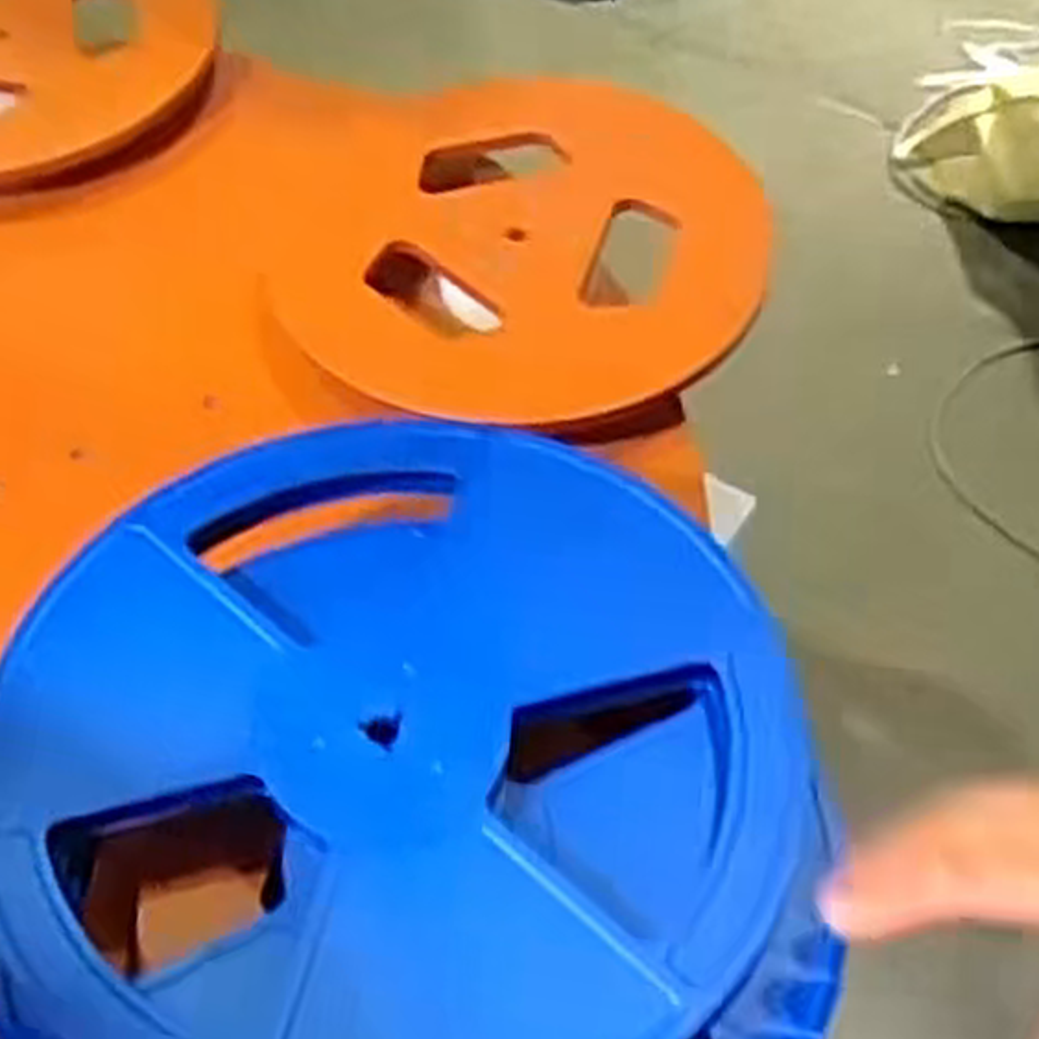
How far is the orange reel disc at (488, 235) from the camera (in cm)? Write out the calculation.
Endpoints: (271, 255), (771, 255)
Physical span ≈ 28.1 cm
Span in pixels = 771 - 271 = 500 px
Focal length ≈ 1480 px
Distance from the camera = focal length × physical span / span in pixels = 1480 × 28.1 / 500 = 83.2 cm
